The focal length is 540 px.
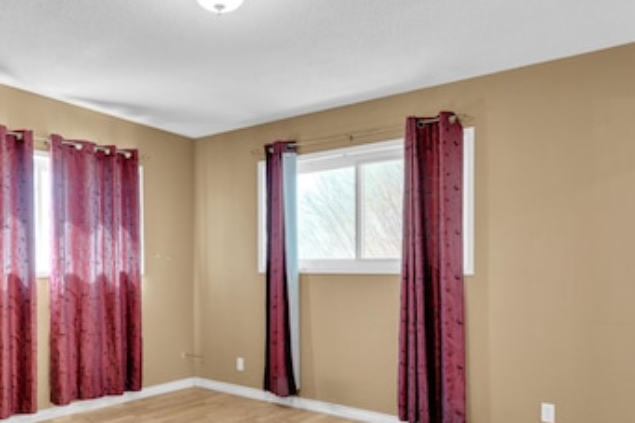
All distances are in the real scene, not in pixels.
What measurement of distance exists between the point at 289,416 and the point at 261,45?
2829 millimetres

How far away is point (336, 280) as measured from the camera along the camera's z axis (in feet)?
14.9

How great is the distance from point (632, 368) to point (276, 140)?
3161 millimetres

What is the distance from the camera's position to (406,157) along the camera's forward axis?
161 inches

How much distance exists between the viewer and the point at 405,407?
3936mm

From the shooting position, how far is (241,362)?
502cm

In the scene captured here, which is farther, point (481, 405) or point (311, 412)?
point (311, 412)

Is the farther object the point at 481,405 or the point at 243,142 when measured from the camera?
the point at 243,142

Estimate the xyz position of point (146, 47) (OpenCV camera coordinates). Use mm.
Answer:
(-1068, -1002, 3316)

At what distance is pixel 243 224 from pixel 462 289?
7.12 ft

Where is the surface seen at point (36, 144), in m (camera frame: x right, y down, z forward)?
(-2.21, -0.52, 4.05)

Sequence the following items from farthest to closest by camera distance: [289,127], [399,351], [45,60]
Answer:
[289,127]
[399,351]
[45,60]

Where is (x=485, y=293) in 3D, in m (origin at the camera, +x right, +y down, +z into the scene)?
(1.13, 0.58, 3.83)

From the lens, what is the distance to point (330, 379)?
4.47 m

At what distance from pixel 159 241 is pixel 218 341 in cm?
115

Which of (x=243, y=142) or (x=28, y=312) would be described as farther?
(x=243, y=142)

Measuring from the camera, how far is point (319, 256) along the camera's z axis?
471cm

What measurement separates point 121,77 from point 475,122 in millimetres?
2505

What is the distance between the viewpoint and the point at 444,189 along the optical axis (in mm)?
3955

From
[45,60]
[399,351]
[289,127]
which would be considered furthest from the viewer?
[289,127]

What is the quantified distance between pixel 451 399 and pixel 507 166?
1.62 metres

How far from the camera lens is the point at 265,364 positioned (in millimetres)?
4771

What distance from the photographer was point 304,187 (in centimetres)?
485
